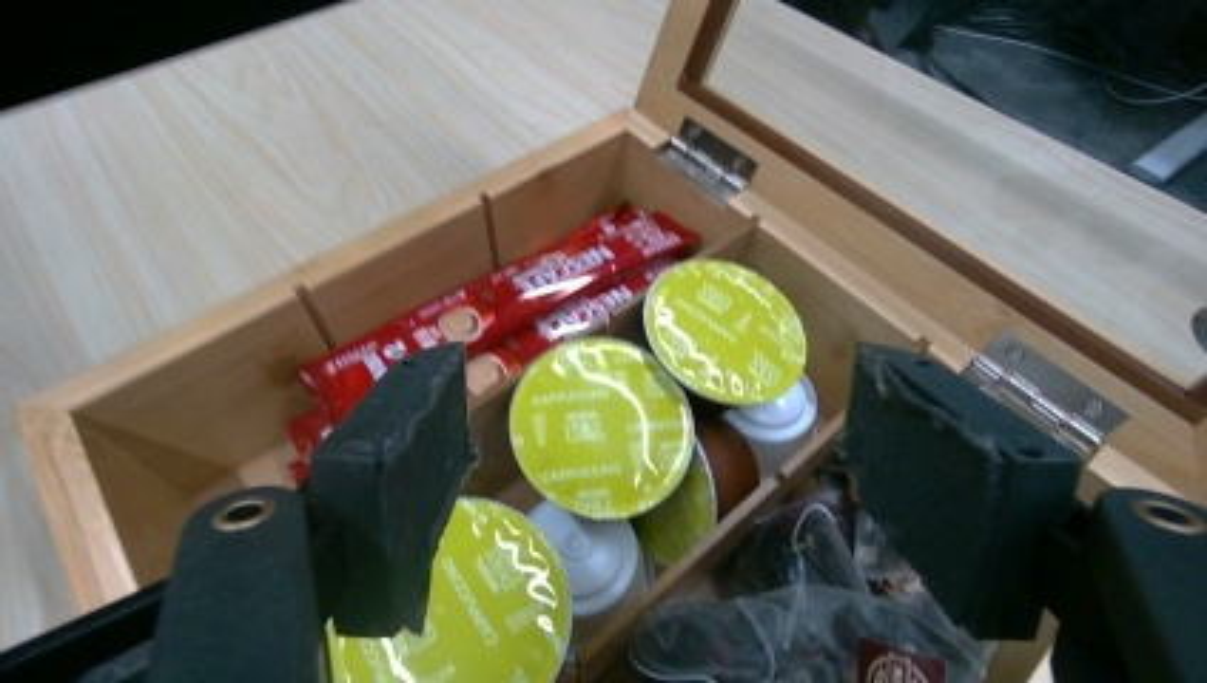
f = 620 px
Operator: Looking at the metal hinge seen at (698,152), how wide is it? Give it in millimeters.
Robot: 19 mm
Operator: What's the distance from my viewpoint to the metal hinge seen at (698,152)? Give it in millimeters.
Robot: 243 mm
